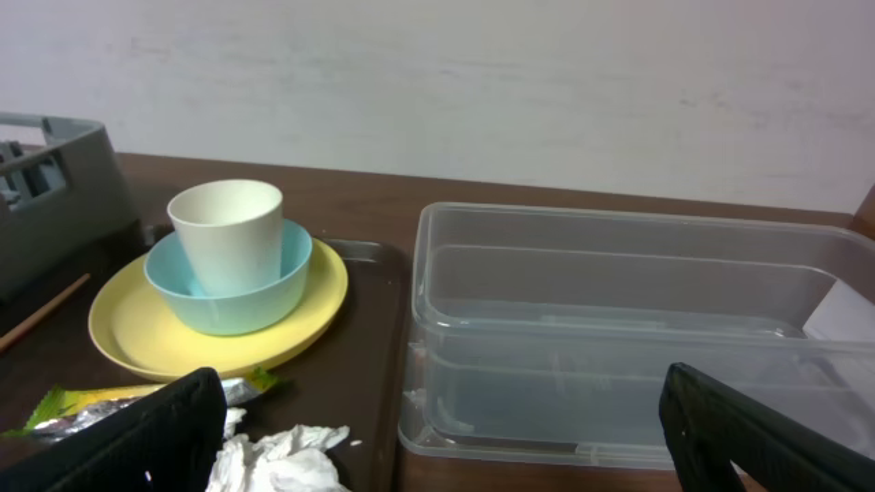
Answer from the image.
The left/right gap between the gripper fingers and the brown tray @ (342, 388) measures 61 millimeters left.
For alignment with the thin wooden chopstick, the direction of travel is left.
The along-axis distance from the fingertips to the thin wooden chopstick works out to 207 millimeters.
The side of the gripper that the light blue cup is on is the left.
